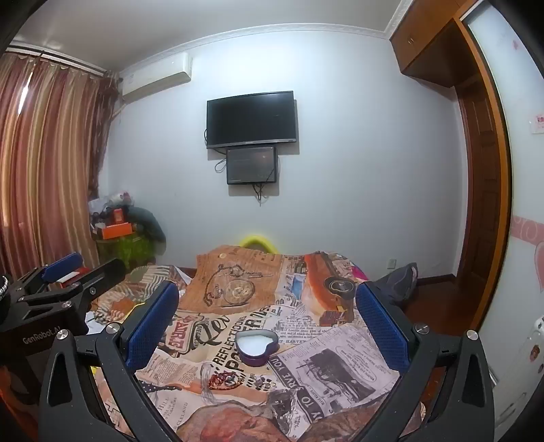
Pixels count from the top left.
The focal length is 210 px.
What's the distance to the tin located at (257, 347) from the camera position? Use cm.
41.9
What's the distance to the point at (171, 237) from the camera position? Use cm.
188.6
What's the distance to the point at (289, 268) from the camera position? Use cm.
102.6
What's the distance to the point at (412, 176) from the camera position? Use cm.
146.2
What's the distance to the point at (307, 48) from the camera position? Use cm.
137.0
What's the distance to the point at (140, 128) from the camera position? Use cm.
173.3
